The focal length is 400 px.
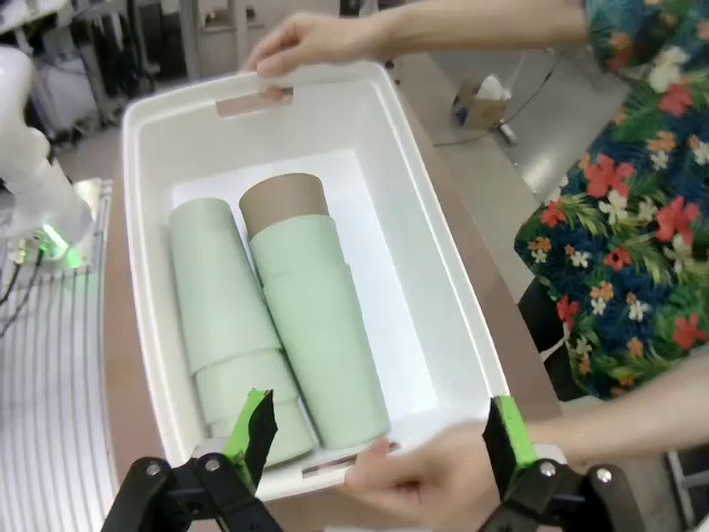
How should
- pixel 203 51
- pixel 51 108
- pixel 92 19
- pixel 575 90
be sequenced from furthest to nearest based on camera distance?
pixel 575 90 > pixel 203 51 > pixel 51 108 > pixel 92 19

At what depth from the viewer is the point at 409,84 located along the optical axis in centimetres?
244.1

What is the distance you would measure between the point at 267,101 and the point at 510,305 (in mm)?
447

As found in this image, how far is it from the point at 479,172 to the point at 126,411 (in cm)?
206.3

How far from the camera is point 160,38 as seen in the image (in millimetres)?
2006

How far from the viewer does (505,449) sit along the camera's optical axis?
103 millimetres

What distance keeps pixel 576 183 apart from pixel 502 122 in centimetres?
203.3

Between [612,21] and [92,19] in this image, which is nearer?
[612,21]

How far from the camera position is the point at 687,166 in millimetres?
351

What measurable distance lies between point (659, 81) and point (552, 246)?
34.3 centimetres

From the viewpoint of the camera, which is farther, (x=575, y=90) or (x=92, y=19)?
(x=575, y=90)

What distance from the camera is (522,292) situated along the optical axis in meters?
1.716

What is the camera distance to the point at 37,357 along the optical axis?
56.7 centimetres

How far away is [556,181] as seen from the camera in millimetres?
2148

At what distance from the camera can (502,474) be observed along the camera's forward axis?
0.101 meters

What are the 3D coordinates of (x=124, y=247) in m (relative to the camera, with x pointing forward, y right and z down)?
(0.548, -0.361, -0.050)

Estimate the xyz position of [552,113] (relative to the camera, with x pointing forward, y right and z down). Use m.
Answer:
(2.553, 1.487, -1.249)

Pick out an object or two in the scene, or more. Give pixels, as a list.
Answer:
- brown cup (285, 202)
